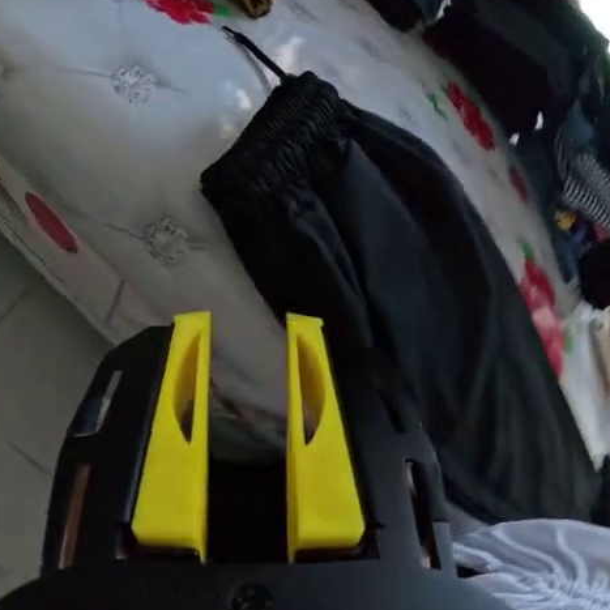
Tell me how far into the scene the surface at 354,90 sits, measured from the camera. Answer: 15.8 in
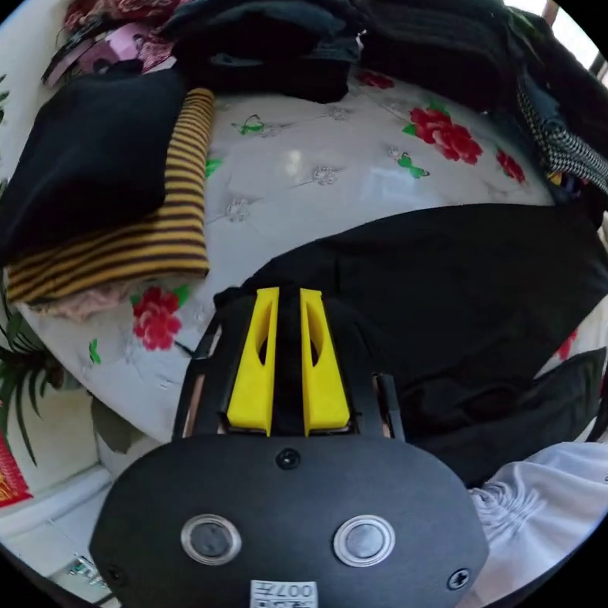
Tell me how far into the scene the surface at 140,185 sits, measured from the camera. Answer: 5.5 in
